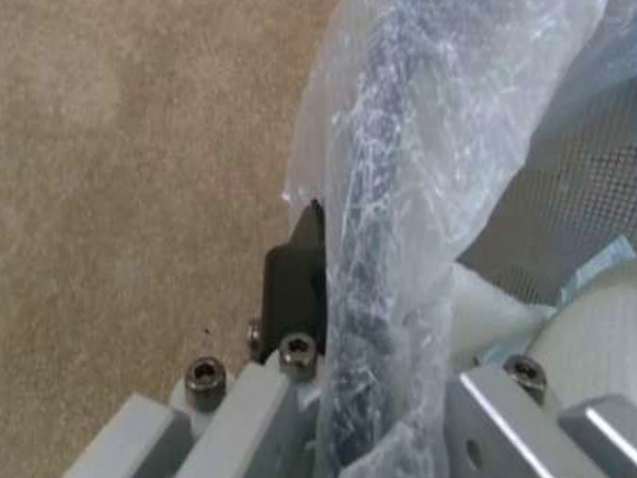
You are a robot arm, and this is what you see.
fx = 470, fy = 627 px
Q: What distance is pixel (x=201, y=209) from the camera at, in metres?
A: 0.401 metres
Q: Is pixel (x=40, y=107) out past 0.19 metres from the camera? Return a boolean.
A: true
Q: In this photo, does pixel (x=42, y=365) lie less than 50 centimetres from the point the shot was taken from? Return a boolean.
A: true
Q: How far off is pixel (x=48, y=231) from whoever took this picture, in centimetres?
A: 36.2 centimetres
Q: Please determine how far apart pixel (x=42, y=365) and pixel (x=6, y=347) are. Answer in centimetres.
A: 2.9 centimetres
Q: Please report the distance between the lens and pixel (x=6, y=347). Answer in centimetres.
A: 32.6 centimetres
